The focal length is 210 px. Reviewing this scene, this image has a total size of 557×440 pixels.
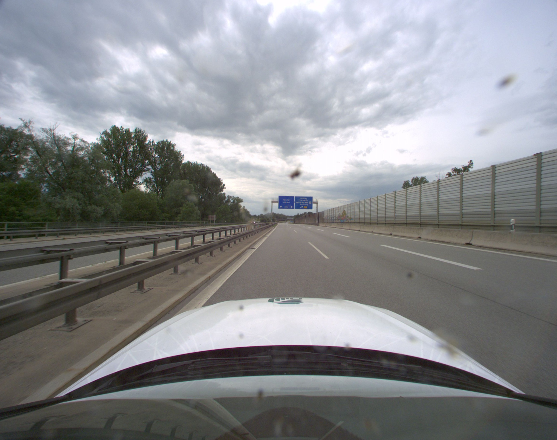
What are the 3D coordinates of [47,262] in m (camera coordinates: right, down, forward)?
(-4.34, 0.80, 3.85)

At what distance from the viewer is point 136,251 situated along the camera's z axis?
862 cm

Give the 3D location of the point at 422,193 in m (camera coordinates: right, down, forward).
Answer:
(11.64, -2.03, 17.26)

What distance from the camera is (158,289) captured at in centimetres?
430

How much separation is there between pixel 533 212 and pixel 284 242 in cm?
1273

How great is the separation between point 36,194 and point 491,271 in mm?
42414

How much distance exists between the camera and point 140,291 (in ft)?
13.5

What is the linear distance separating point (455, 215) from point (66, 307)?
60.1 ft

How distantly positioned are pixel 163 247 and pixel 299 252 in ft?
21.3

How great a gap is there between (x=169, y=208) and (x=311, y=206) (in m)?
46.4

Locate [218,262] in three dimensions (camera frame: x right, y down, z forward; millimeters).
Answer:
(-2205, 1493, 7158)

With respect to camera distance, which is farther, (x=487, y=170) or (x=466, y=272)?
(x=487, y=170)

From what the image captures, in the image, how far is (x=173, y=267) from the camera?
464 cm

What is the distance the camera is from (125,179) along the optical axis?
66.6 meters

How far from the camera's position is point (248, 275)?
5.86 m

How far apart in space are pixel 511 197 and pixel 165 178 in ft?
289

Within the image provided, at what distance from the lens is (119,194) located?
43530 mm

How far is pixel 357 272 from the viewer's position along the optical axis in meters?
6.06

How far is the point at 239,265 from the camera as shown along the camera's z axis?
289 inches

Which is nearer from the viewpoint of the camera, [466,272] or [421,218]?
[466,272]

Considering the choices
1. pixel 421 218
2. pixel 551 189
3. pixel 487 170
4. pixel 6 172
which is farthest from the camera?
pixel 6 172

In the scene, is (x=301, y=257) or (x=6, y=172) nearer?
(x=301, y=257)

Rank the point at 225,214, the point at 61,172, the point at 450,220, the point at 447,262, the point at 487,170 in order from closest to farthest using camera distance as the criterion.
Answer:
the point at 447,262 < the point at 487,170 < the point at 450,220 < the point at 61,172 < the point at 225,214
